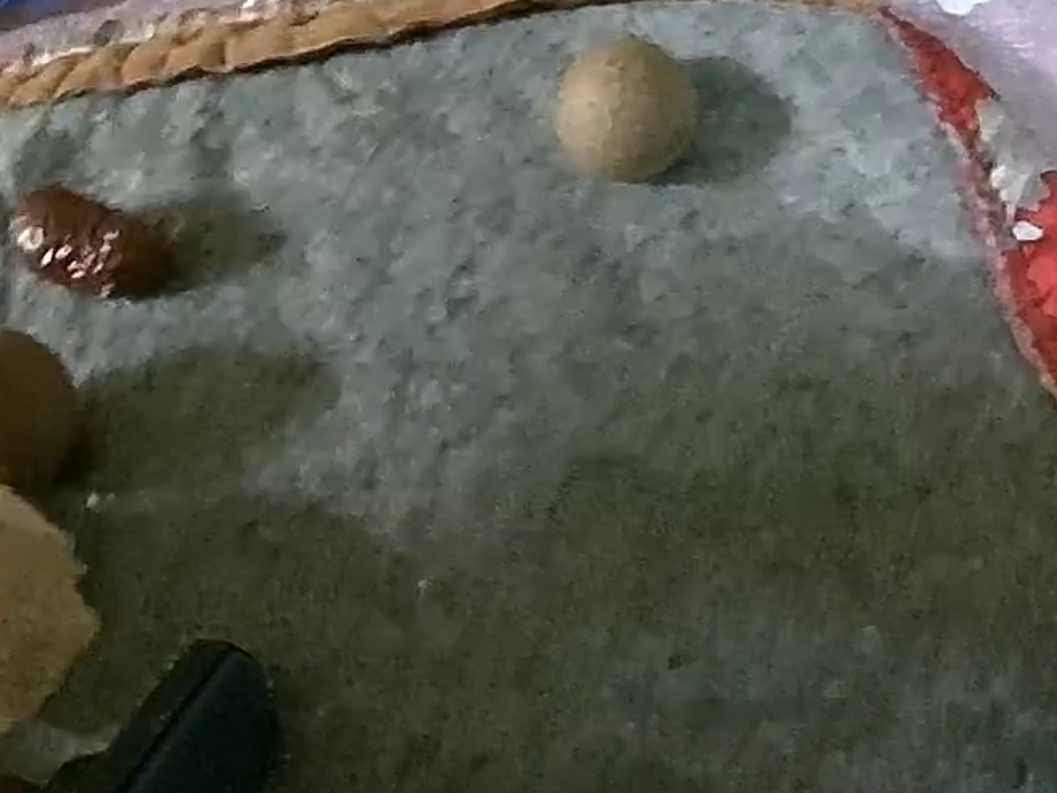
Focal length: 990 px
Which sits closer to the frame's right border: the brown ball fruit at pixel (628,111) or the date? the brown ball fruit
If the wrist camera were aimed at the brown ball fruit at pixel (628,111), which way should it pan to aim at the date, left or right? left
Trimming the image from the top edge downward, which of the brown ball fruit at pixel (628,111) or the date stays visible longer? the date
